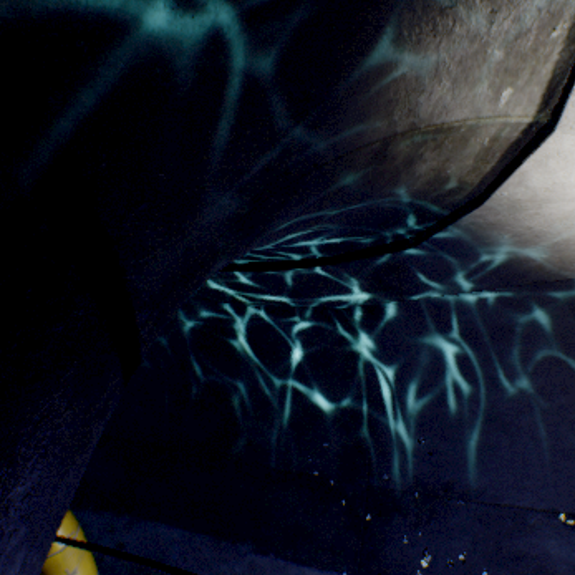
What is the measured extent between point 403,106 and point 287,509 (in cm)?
549

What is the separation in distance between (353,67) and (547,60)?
3.31 feet

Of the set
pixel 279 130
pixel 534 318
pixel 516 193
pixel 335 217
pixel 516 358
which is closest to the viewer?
pixel 279 130

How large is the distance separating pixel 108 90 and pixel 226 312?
16.0 feet

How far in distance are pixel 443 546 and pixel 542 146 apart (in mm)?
4414

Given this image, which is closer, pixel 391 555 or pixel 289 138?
pixel 289 138

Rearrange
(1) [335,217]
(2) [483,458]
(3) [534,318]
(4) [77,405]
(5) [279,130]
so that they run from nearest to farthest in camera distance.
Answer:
(4) [77,405] < (5) [279,130] < (1) [335,217] < (3) [534,318] < (2) [483,458]

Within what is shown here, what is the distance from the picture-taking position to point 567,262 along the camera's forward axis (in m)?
3.84

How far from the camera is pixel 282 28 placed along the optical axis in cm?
193

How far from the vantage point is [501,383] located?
17.1 feet

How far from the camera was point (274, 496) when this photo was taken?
22.3 ft

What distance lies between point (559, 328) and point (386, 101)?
3.12 metres

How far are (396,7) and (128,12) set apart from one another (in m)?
1.04

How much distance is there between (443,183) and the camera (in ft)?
11.0

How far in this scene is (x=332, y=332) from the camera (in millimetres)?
6085

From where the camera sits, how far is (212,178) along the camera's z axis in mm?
2144

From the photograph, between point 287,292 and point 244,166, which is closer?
point 244,166

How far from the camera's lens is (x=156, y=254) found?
2.12m

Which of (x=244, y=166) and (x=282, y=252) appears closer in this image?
(x=244, y=166)

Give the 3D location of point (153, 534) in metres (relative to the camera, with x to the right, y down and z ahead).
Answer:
(-1.70, 3.14, 7.06)

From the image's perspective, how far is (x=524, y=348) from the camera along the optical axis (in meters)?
4.90

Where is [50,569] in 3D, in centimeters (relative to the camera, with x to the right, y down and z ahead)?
(-192, 228, 454)

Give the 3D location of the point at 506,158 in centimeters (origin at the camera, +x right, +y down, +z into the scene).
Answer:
(133, -79, 313)
